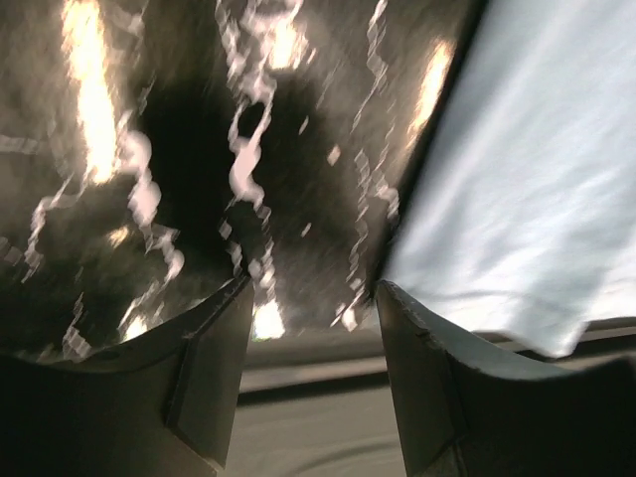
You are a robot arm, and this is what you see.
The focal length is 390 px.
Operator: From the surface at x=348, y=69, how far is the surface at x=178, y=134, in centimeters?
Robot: 5.7 centimeters.
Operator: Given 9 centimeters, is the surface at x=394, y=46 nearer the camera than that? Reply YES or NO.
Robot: NO.
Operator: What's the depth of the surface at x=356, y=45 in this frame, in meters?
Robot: 0.120 meters.
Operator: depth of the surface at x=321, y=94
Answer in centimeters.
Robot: 12.4 centimeters.
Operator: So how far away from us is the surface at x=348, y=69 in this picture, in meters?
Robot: 0.123 meters.
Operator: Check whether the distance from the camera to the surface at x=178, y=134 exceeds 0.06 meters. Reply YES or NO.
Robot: YES.
